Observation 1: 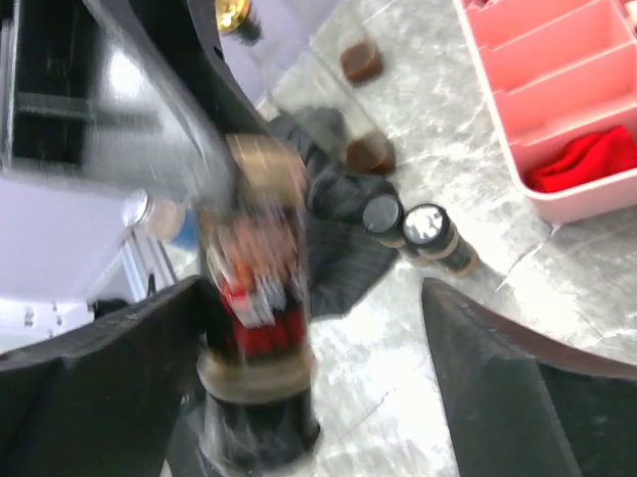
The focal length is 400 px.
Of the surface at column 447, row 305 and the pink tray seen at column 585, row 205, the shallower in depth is the surface at column 447, row 305.
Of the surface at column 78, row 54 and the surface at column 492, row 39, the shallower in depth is the surface at column 78, row 54.
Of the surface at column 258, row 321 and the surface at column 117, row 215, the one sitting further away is the surface at column 117, row 215.
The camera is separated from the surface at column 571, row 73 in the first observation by 347 mm.
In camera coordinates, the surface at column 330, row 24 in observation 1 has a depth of 665 mm.
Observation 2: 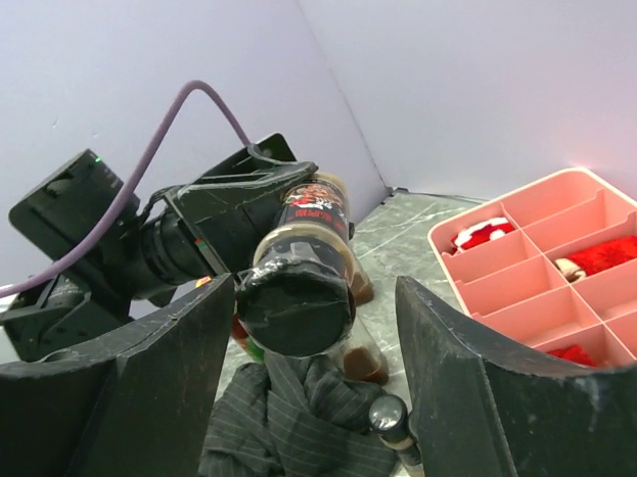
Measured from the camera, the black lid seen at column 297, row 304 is 134 mm away.
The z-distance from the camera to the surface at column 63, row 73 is 569 mm.
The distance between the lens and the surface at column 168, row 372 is 94 mm.
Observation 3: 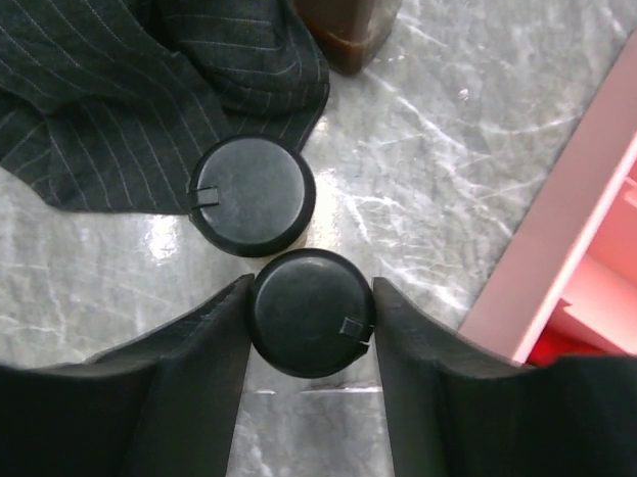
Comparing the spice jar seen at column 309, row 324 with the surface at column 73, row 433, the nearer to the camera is the surface at column 73, row 433.
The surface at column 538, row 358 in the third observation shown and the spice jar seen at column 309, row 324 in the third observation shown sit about 125 mm from each other.
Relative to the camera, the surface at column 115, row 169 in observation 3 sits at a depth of 220 mm.
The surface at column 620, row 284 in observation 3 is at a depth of 235 mm.
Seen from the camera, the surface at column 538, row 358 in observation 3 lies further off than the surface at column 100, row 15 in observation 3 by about 29 mm.
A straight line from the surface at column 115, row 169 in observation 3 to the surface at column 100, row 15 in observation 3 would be 85 mm long.
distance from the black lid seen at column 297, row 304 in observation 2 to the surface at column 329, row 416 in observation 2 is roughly 400 mm
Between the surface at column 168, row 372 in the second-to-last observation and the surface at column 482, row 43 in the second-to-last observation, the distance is 587 mm.
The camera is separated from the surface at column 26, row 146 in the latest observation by 219 mm.
